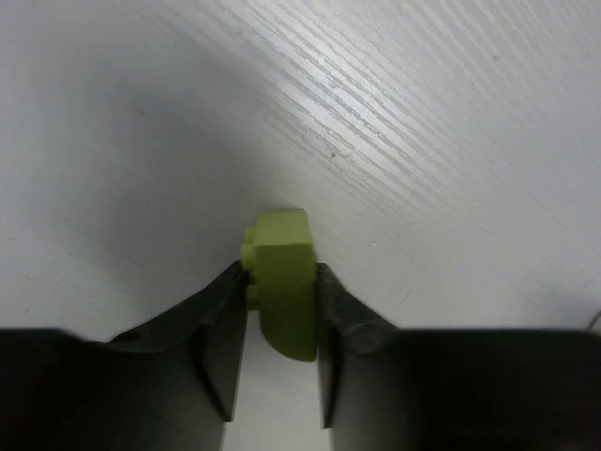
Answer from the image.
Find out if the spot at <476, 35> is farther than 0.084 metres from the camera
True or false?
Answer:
true
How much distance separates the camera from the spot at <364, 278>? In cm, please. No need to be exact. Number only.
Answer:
16
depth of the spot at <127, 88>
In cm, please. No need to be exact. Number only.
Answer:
12
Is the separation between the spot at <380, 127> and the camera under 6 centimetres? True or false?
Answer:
false
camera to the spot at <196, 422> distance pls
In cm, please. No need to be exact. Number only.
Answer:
7
